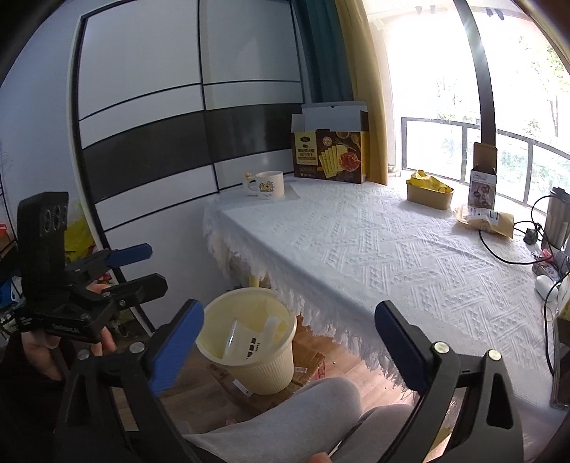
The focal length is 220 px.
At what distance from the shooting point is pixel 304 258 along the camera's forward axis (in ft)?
1.316

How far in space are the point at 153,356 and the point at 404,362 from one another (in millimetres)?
101

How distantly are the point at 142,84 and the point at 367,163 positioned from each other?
39.95 inches

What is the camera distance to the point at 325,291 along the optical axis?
1.062 ft

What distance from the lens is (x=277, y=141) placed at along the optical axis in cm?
102.5

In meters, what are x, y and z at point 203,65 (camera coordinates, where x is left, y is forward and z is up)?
(0.364, 0.670, 0.752)

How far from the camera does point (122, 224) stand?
0.728 metres

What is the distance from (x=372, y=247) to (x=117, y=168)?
928 mm

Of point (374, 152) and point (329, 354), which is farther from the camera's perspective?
point (329, 354)

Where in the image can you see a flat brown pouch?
(486, 219)

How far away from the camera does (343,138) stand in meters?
0.786

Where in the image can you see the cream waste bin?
[249,356]

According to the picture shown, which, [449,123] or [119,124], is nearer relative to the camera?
[119,124]

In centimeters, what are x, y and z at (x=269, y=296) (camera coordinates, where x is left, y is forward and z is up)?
(4.5, 52.7, -14.3)

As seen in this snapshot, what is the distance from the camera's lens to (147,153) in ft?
2.288

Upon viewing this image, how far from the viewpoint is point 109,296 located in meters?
0.108

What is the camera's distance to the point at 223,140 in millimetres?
869

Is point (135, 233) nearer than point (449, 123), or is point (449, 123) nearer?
point (135, 233)

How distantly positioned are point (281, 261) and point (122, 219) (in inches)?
29.83
